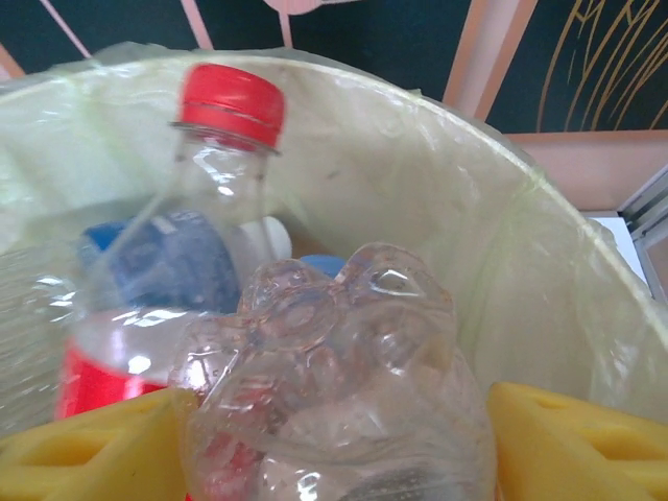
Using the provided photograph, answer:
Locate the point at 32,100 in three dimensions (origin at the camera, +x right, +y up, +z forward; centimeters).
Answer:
(-10.0, 5.1, 13.6)

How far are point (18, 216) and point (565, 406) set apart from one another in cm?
19.2

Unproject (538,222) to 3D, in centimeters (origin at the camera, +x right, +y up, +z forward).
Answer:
(6.1, 1.0, 12.2)

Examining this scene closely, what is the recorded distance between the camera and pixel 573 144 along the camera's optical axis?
381 mm

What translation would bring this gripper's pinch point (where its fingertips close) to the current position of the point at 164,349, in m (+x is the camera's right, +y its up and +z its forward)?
(-0.046, 0.010, 0.013)

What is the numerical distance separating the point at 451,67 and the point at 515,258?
216 millimetres

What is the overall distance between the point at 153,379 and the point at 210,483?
1.43 inches

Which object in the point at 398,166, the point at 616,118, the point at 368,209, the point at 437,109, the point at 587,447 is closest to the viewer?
the point at 587,447

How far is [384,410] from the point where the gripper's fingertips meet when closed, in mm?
23

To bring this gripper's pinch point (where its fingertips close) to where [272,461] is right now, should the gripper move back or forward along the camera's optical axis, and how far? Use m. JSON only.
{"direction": "back", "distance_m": 0.021}

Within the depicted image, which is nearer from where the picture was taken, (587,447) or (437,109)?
(587,447)

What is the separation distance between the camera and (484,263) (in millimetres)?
153

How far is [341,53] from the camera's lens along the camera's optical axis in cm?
28.7

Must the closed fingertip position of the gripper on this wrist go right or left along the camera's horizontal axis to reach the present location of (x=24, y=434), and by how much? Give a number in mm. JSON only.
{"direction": "left", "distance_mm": 54}

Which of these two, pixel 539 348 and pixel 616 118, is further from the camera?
pixel 616 118

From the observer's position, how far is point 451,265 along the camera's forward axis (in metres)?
0.171

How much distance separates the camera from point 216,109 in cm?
10.7

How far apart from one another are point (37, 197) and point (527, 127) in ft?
1.183

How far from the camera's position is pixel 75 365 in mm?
106

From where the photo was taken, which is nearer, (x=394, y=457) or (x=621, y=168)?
(x=394, y=457)

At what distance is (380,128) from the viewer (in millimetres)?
146

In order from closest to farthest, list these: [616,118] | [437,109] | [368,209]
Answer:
[437,109] < [368,209] < [616,118]

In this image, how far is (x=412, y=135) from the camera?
14.1cm

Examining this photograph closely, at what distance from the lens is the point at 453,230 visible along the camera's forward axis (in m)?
0.157

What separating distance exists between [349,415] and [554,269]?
85mm

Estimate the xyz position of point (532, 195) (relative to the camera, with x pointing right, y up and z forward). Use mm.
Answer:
(58, 17, 120)
